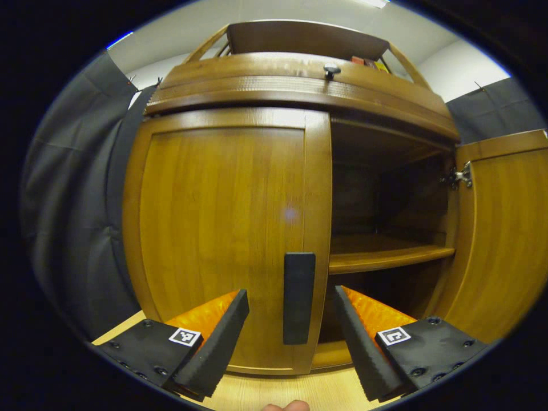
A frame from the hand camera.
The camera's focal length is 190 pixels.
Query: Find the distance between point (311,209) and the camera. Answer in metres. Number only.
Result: 0.208
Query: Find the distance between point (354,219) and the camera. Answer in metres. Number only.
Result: 0.538
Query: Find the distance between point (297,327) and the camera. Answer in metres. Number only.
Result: 0.165
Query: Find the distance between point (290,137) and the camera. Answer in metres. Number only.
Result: 0.210
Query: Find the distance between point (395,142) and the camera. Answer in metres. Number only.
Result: 0.250
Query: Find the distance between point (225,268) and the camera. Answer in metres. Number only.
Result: 0.203
